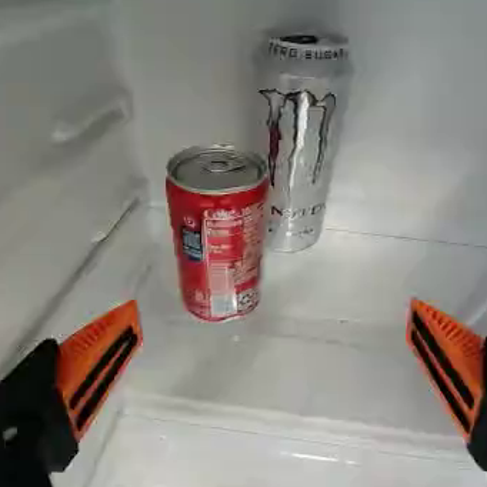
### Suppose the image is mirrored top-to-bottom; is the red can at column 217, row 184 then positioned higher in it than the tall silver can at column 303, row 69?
yes

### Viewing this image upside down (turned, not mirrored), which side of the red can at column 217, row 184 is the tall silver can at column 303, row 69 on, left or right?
left

